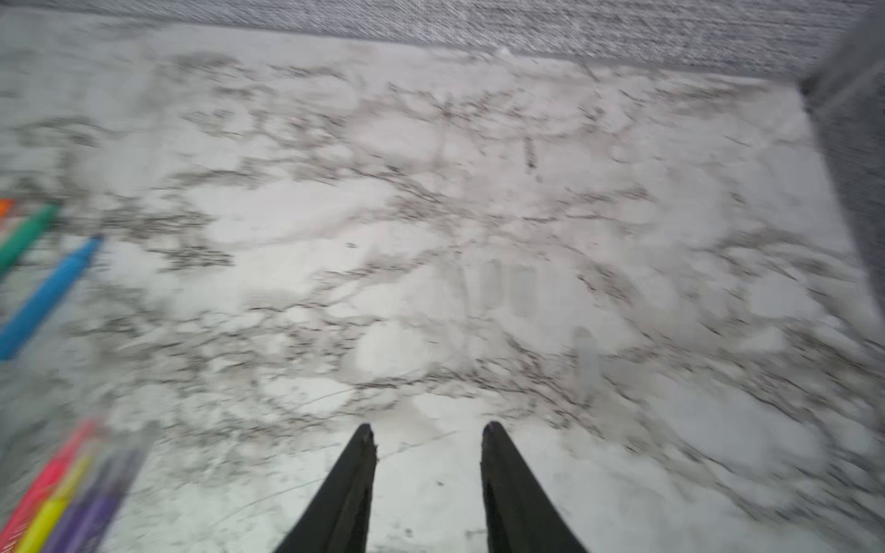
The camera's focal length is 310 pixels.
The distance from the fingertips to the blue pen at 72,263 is 15 in.
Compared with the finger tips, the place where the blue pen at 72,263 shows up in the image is higher.
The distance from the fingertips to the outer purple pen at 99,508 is 11 in.
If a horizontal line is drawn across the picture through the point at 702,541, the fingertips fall above it.
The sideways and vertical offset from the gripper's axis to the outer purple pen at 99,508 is 9 in to the left and 6 in down.
